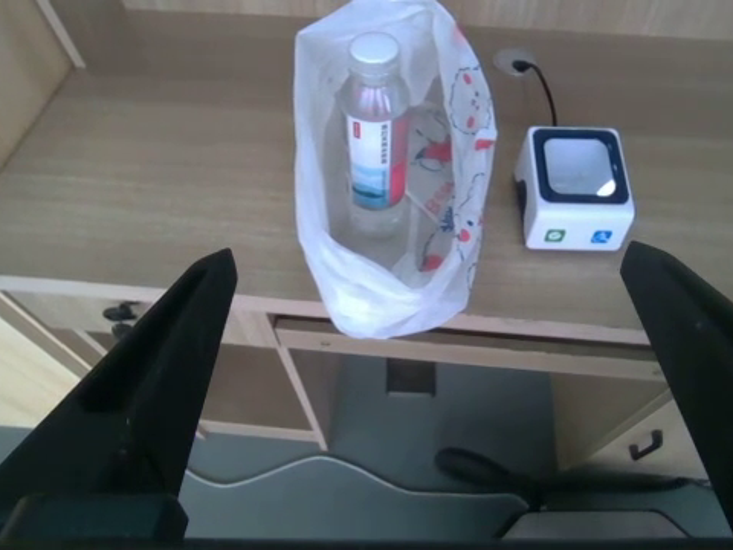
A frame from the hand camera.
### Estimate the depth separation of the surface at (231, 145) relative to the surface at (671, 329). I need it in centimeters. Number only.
48.3

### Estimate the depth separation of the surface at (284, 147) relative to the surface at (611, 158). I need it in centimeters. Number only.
10.4

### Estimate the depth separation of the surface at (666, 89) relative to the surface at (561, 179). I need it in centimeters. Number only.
16.4

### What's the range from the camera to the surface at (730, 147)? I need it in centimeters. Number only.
58.1

